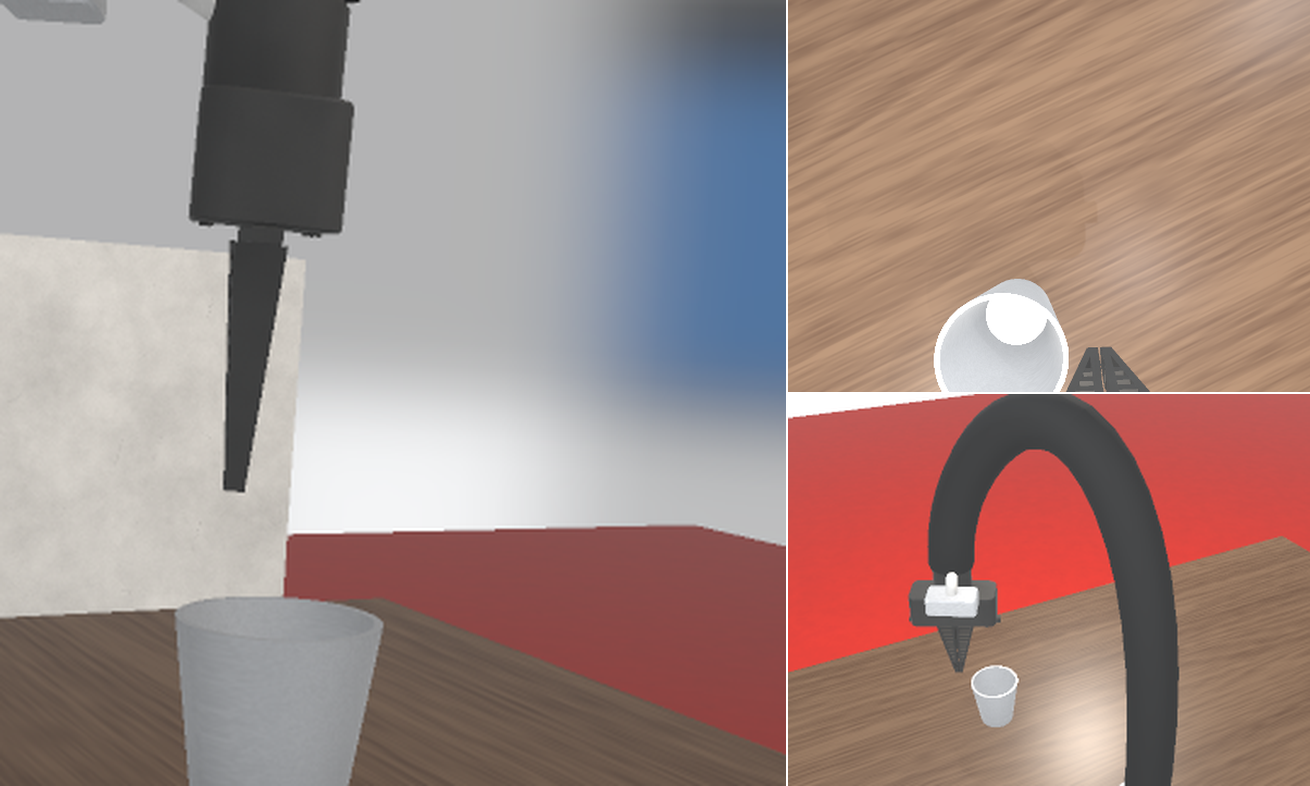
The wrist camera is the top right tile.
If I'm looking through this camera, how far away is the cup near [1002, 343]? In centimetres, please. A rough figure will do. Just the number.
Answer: 28
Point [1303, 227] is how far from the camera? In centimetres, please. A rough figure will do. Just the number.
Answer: 28
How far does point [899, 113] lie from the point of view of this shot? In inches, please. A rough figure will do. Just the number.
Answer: 11
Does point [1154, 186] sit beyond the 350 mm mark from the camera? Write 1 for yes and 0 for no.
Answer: 0
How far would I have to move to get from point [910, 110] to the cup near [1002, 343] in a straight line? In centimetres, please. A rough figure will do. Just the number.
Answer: 18
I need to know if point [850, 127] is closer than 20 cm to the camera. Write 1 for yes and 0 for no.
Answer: 0
